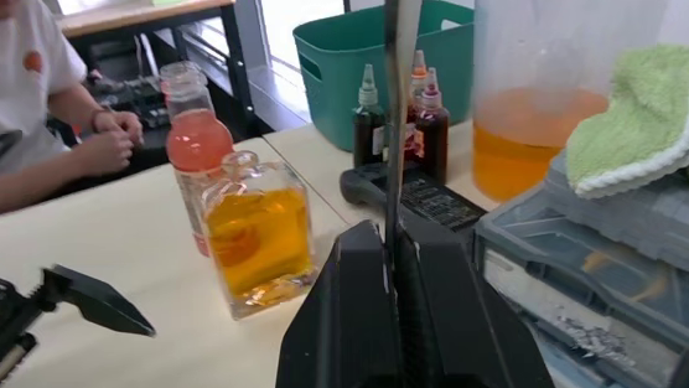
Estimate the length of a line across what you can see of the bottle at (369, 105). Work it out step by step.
Real span: about 11.4 cm
Endpoints: (369, 65), (369, 163)
Span in pixels = 163 - 65 = 98 px
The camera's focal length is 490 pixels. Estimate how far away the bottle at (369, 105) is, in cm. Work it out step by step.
Depth = focal length * real span / span in pixels = 490 * 11.4 / 98 = 57.0 cm
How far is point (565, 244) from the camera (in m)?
0.343
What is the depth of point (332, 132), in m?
0.670
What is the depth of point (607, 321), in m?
0.308
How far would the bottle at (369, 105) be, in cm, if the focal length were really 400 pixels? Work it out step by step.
Depth = focal length * real span / span in pixels = 400 * 11.4 / 98 = 46.5 cm
